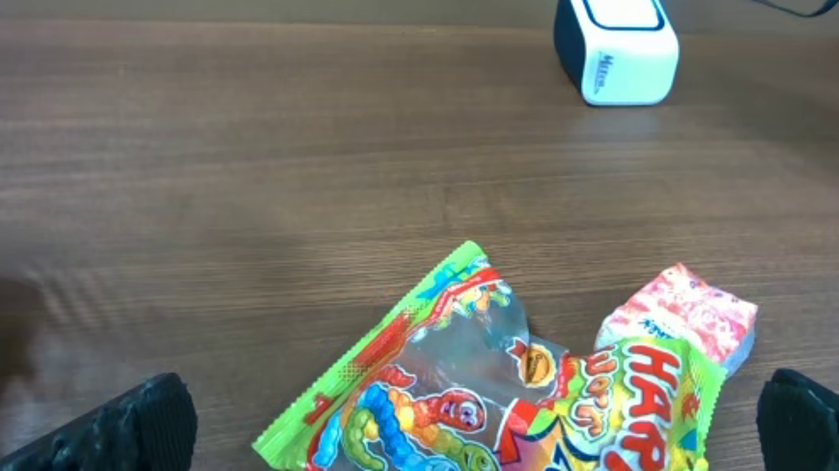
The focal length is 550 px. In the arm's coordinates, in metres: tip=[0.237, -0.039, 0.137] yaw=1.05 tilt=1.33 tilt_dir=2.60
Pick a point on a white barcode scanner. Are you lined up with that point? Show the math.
White barcode scanner: at (616, 39)
Where the gripper would land if it went straight down: below the image
Gap right in the image ≈ 0.122 m
Gap up in the image ≈ 0.398 m
Image right, in the arm's axes = (cos(yaw), sin(yaw)) = (cos(1.05), sin(1.05)) = (0.498, 0.867)
Image up, in the arm's axes = (-sin(yaw), cos(yaw)) = (-0.867, 0.498)
Move = gap right × image right + gap up × image up = 0.122 × (0.498, 0.867) + 0.398 × (-0.867, 0.498) = (-0.284, 0.304) m
Target = tip + move = (0.237, -0.039) + (-0.284, 0.304) = (-0.047, 0.265) m
Distance to move = √((-0.284)² + 0.304²) = 0.416 m
Lined up (within 0.02 m)? 0.416 ≥ 0.02, so no
